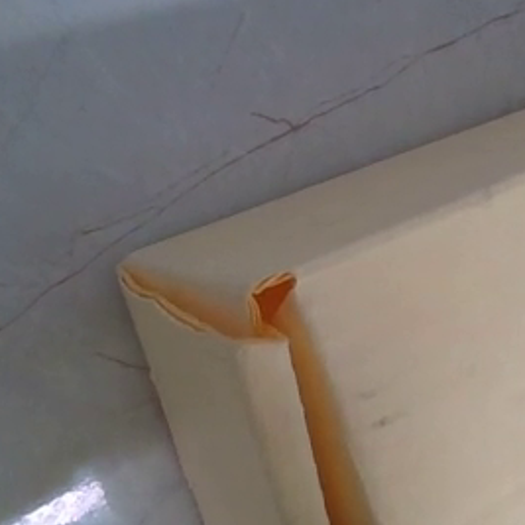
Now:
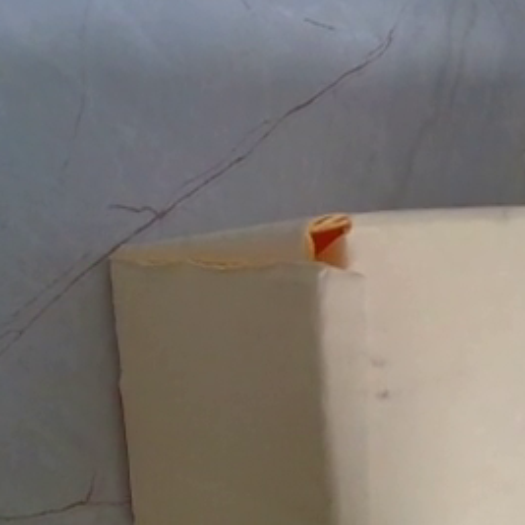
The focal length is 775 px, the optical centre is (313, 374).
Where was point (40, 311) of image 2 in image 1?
[179, 195]
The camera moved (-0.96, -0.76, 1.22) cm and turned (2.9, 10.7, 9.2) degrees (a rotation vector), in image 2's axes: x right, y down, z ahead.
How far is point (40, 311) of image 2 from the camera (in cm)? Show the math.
Match in image 1: (179, 195)
Lens distortion: small
With the camera's turn undone = (179, 195) rotated by (-2.9, -10.7, -9.2) degrees = (0, 264)
Disparity in y = 264 - 311 = -47 px
Pixels from centre = 264 - 374 = -110 px
Depth = (focal length * move down - pixels from centre * move ahead) / disparity = (775 * (-0.76) - (-110) * 1.22) / (-47) = (-589 - (-134.2)) / (-47) = -454.8 / (-47) = 9.7 cm
